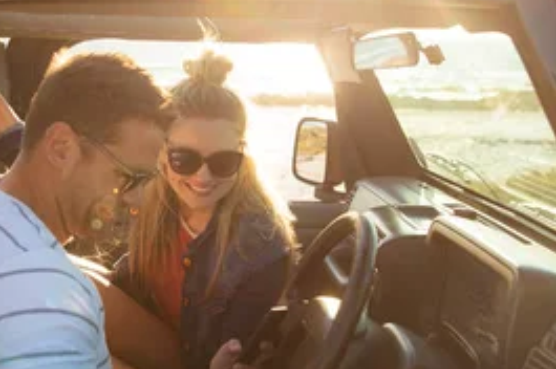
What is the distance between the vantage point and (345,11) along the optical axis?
118 cm

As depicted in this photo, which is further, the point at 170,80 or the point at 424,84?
the point at 424,84

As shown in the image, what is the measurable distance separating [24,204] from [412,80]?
2274 millimetres

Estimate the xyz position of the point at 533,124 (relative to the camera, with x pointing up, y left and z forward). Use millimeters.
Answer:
(112, -466, 1709)

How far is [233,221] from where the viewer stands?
2.61m

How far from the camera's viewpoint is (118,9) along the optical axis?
47.6 inches

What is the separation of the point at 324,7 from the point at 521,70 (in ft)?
1.02

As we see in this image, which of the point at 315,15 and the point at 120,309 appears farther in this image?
the point at 120,309

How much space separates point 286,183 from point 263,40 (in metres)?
7.66

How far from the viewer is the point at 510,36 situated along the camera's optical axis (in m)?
1.18

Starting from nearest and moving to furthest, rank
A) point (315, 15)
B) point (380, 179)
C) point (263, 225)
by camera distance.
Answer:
1. point (315, 15)
2. point (263, 225)
3. point (380, 179)

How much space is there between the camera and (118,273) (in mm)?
2914

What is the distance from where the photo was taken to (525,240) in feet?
7.85

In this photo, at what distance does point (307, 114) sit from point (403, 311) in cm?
214

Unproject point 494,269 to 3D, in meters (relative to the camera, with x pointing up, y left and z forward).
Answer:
(-0.20, -0.50, 2.17)

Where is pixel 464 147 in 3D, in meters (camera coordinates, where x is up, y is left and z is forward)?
(0.13, -0.66, 3.27)

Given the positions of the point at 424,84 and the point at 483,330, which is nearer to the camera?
the point at 483,330

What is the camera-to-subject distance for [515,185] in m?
2.58

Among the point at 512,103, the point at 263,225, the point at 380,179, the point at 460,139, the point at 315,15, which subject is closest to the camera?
the point at 315,15

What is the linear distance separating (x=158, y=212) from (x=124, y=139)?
1.09m

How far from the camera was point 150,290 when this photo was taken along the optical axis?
2768 millimetres

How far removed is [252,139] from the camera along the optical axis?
9.00 ft

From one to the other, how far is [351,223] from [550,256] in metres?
0.46
